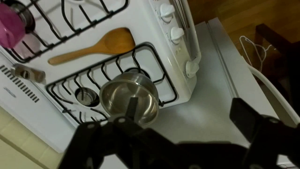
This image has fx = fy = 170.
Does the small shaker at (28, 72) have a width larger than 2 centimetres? Yep
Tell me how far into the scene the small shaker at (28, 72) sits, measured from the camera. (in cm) 58.2
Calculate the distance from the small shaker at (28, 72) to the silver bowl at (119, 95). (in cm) 32.6
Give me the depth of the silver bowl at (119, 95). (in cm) 54.2
